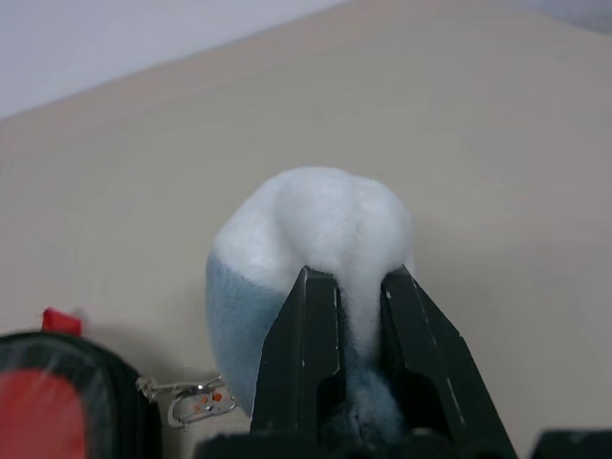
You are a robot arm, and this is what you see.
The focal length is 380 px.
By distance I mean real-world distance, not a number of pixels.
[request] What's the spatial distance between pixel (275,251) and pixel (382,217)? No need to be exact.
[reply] 3 cm
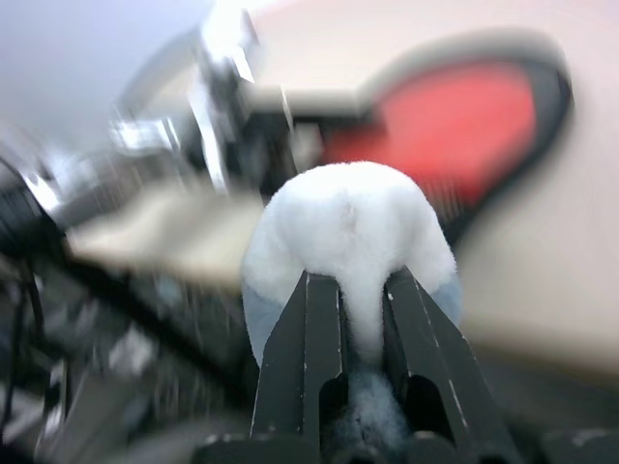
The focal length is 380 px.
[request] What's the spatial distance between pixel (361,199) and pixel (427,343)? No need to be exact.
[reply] 3 cm
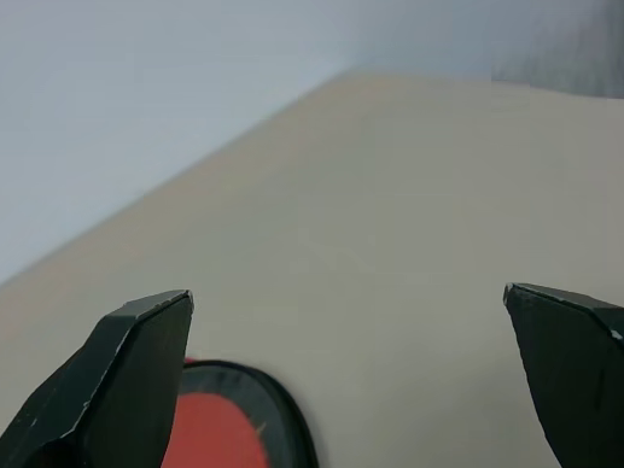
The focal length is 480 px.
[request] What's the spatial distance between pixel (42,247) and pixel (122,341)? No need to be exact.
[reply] 56 cm
